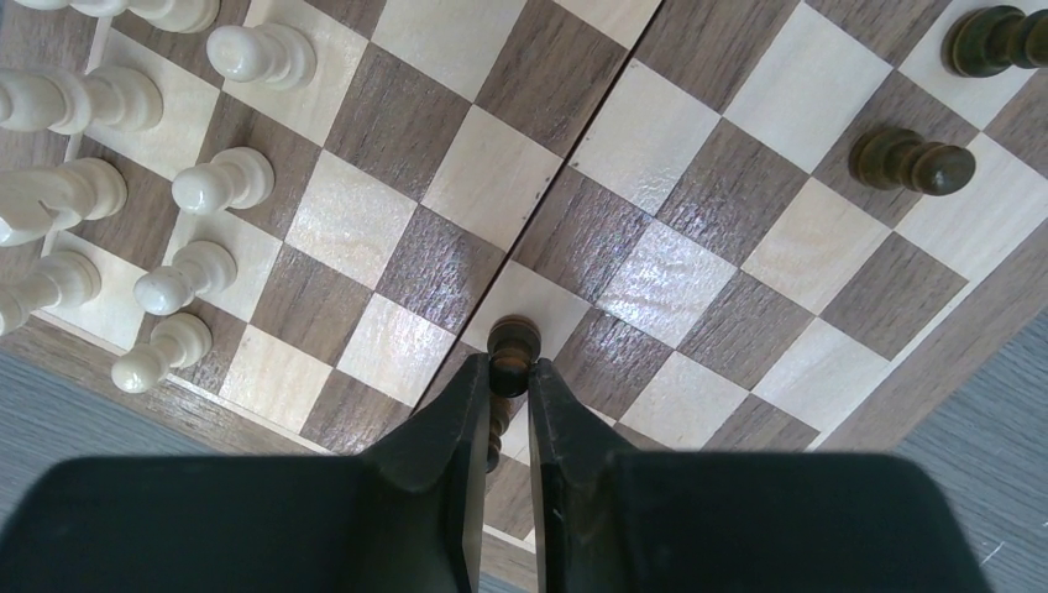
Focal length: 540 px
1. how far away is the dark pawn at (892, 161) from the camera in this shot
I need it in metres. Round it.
0.13 metres.
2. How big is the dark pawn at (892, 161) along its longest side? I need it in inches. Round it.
1 inch.
